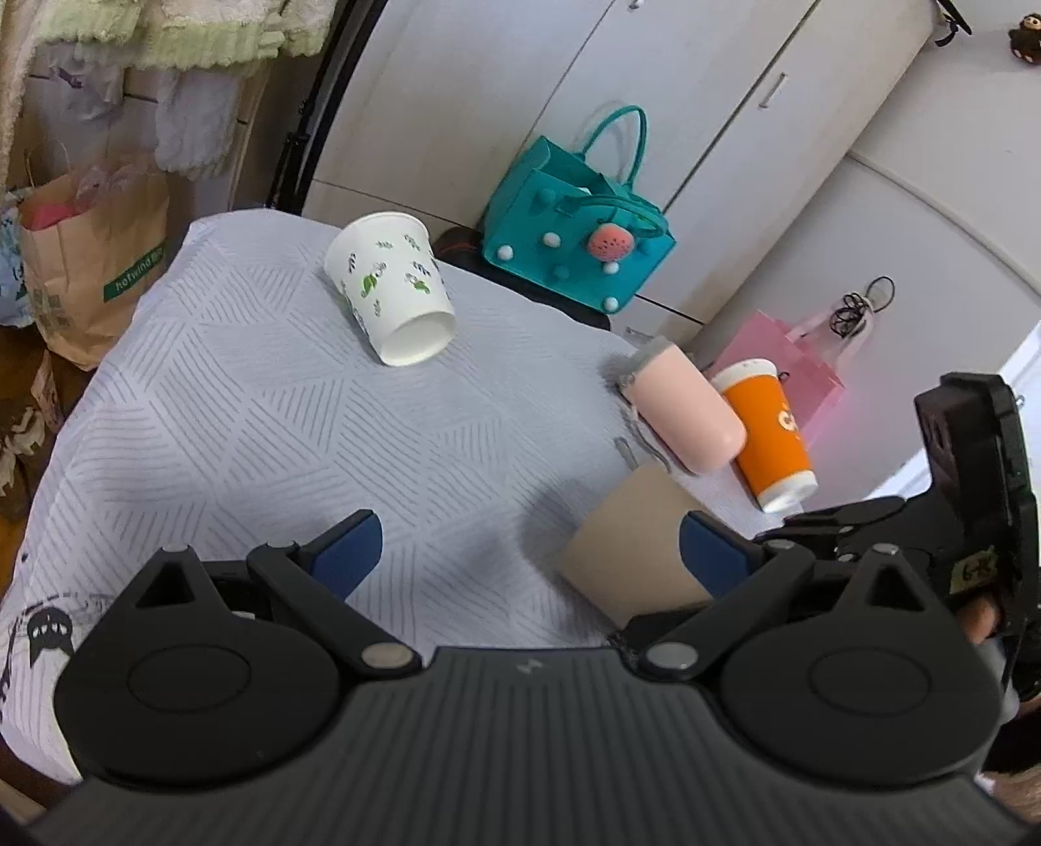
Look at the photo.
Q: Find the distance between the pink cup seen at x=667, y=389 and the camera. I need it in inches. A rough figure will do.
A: 15 in.
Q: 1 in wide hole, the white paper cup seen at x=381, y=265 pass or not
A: No.
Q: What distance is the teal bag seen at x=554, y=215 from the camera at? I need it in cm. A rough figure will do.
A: 73 cm, roughly.
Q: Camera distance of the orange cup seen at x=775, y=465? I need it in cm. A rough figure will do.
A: 40 cm, roughly.
